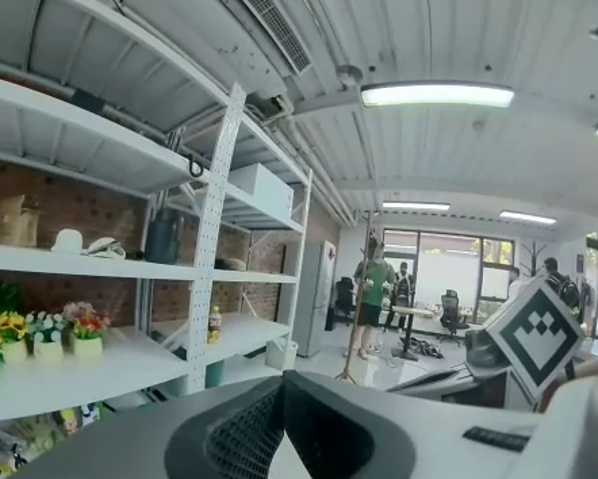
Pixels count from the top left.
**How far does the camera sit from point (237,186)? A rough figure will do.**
51 inches

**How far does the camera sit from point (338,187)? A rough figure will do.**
153 inches

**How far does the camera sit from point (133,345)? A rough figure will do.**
29 inches

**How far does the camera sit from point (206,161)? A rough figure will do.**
60 inches

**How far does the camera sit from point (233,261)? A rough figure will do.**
44 inches

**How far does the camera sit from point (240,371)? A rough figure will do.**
56 inches

